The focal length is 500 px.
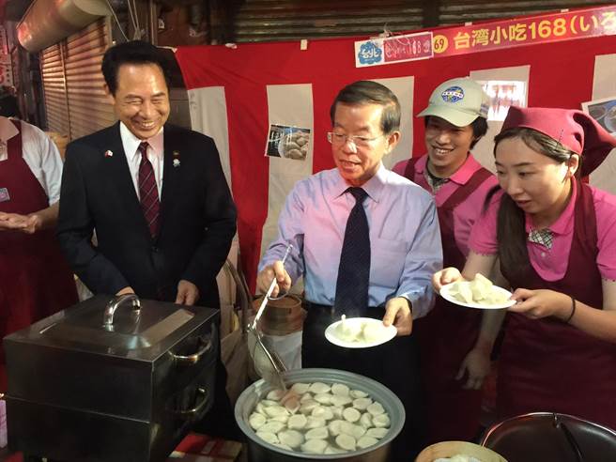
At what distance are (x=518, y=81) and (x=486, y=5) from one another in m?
1.25

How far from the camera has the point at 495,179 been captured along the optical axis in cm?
264

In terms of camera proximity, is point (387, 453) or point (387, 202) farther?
point (387, 202)

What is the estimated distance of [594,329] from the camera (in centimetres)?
176

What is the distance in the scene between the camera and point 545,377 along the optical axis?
2.10 m

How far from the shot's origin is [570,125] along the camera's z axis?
1.78 meters

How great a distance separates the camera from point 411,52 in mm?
3721

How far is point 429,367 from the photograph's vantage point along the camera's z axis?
8.95 feet

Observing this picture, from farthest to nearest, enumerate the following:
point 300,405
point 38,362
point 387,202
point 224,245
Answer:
point 224,245 → point 387,202 → point 300,405 → point 38,362

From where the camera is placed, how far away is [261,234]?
444 centimetres

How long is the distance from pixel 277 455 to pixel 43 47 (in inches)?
317

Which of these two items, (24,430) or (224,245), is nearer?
(24,430)

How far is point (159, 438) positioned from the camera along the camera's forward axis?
1371 mm

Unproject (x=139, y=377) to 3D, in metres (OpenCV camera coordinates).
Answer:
(-0.44, 0.38, 1.30)

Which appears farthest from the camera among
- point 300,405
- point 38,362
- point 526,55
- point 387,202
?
point 526,55

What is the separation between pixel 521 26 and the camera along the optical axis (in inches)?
134

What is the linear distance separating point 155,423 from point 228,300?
2.98 meters

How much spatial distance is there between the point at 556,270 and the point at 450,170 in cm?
89

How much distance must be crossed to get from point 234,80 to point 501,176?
2.95 m

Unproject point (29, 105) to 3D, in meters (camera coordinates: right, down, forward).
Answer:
(-5.42, -2.44, 9.78)

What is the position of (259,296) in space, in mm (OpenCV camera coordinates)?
(-436, 588, 4531)

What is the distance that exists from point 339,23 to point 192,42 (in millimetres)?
1438

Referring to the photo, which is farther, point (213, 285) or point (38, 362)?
point (213, 285)
